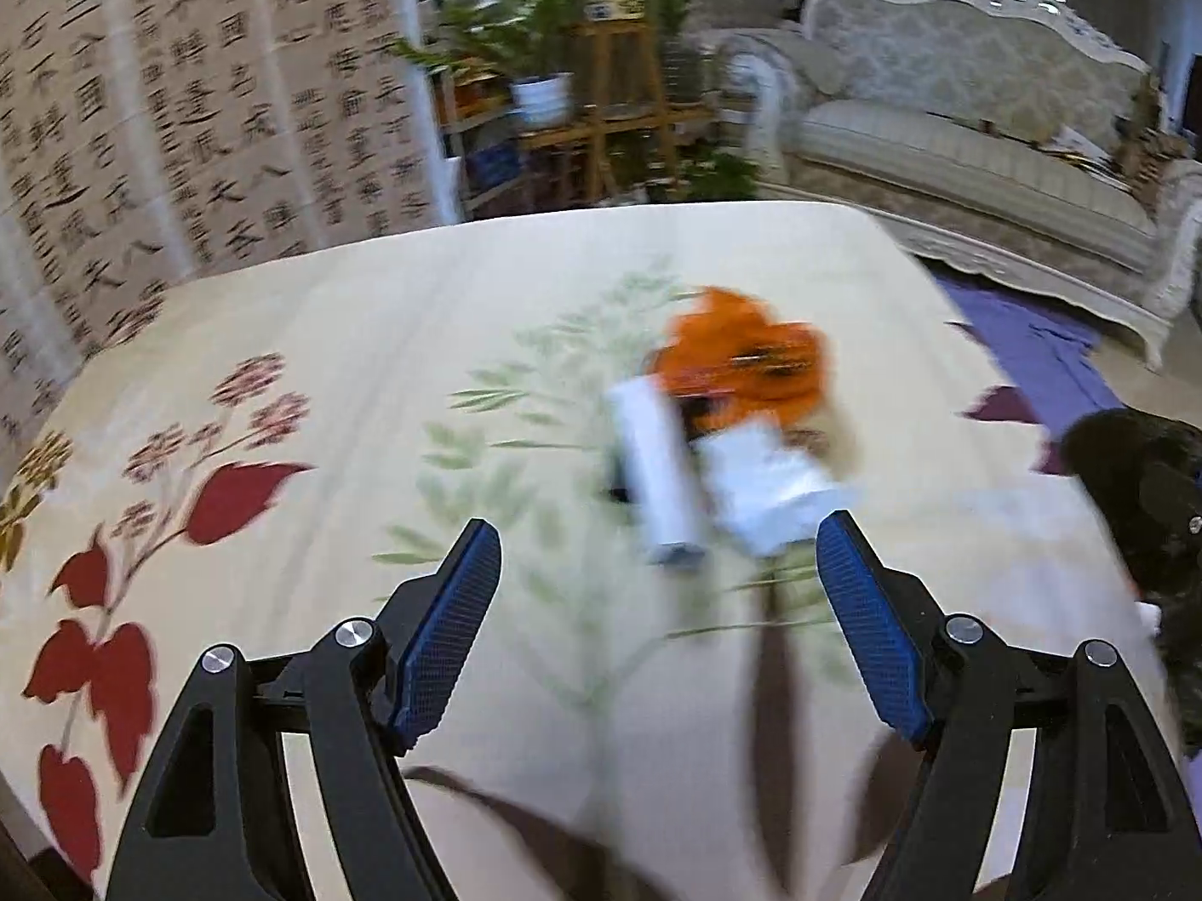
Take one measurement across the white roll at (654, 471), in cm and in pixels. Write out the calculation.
Physical size ~ 2.4 cm
Edge pixels: (626, 479), (691, 461)
Apparent size = sqrt((691 - 626)**2 + (479 - 461)**2) = 67 px
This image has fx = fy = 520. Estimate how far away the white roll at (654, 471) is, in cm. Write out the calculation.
Depth = focal length * physical size / apparent size = 520 * 2.4 / 67 = 18.6 cm
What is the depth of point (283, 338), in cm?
29.5
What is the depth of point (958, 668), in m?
0.06
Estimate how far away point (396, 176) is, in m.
0.98
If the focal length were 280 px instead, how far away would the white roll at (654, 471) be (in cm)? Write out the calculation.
Depth = focal length * physical size / apparent size = 280 * 2.4 / 67 = 10.0 cm
